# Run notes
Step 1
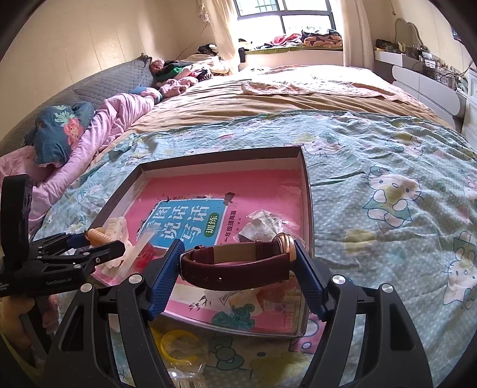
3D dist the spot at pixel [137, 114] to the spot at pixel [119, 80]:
89.7 centimetres
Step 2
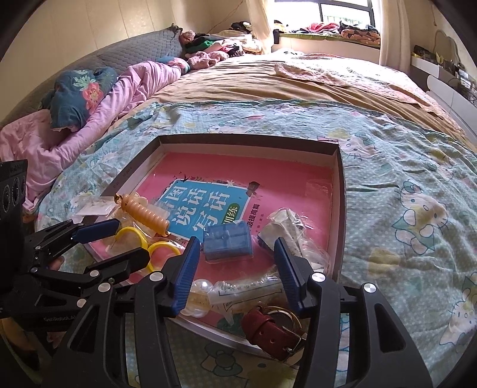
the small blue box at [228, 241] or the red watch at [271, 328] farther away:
the small blue box
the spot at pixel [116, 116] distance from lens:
70.0 centimetres
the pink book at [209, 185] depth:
24.0 centimetres
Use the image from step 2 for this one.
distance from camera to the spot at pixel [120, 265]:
10.5 centimetres
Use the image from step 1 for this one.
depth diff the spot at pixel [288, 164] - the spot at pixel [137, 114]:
-70.7 centimetres
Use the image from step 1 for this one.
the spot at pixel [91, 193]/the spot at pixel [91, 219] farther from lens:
the spot at pixel [91, 193]
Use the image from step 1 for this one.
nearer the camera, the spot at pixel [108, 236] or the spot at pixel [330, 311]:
the spot at pixel [330, 311]
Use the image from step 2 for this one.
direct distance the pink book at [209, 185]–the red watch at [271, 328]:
19.4 centimetres
